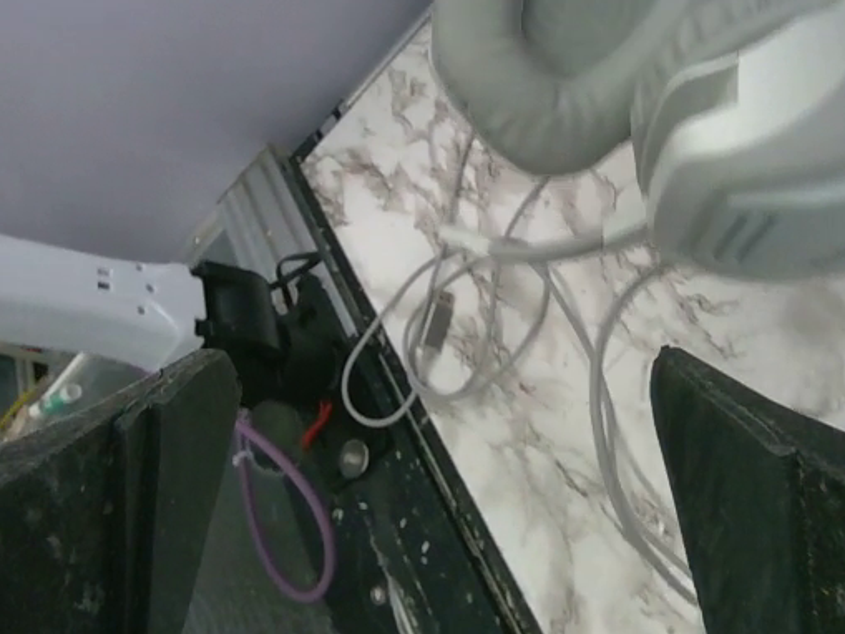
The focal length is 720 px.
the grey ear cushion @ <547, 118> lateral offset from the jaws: right 30 mm
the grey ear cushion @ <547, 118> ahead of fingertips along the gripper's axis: 94 mm
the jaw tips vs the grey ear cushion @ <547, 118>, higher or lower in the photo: lower
